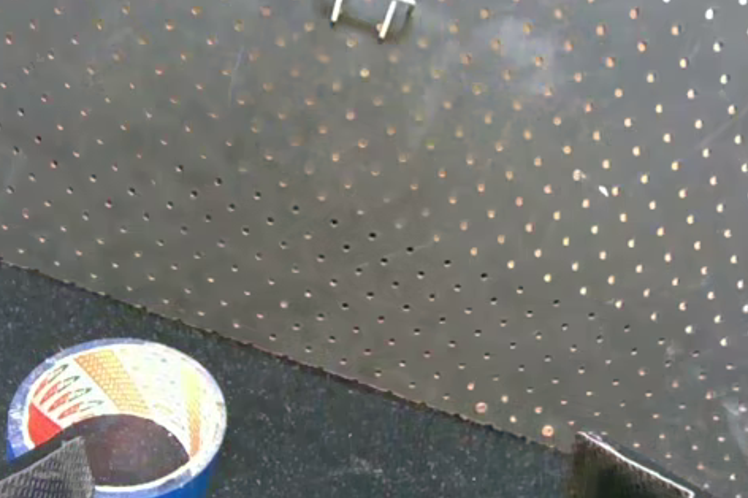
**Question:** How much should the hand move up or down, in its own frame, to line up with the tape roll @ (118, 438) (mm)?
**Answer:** Down: 124 mm.

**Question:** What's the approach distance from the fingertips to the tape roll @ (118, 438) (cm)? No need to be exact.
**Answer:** 12 cm.

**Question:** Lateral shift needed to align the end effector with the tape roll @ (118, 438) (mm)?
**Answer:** Left: 113 mm.

